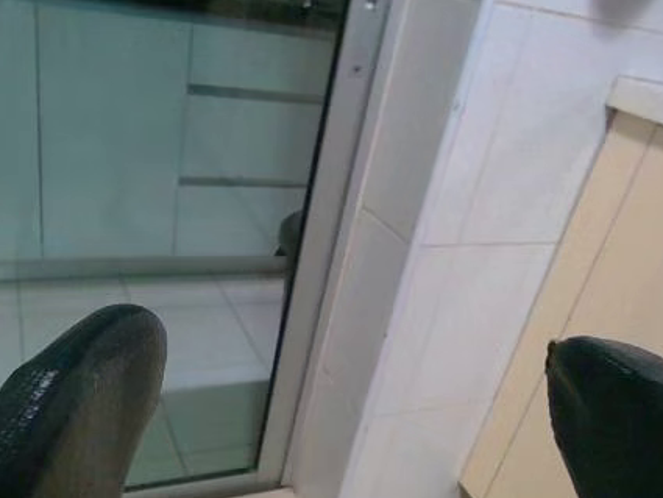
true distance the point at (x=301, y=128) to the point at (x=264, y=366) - 40.4 cm
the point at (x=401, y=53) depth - 81.0 cm
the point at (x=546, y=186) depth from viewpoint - 84.4 cm
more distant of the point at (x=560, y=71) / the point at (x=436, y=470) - the point at (x=436, y=470)
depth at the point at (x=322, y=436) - 100.2 cm
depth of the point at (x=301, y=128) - 87.5 cm
